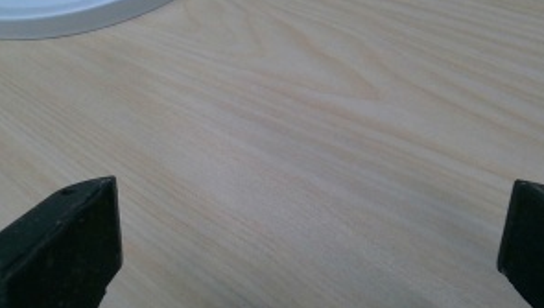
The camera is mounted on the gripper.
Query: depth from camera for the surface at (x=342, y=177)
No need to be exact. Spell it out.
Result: Fifteen centimetres.
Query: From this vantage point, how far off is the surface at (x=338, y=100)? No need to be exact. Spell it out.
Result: Seventeen centimetres.
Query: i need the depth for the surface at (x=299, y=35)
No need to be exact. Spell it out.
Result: Nineteen centimetres.
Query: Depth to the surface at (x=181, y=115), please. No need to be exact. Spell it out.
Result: Seventeen centimetres.
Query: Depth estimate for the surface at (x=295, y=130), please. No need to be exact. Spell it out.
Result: Sixteen centimetres.
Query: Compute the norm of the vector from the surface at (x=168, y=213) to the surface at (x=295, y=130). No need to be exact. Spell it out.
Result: Six centimetres.
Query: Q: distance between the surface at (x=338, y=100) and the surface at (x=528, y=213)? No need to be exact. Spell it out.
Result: Ten centimetres.
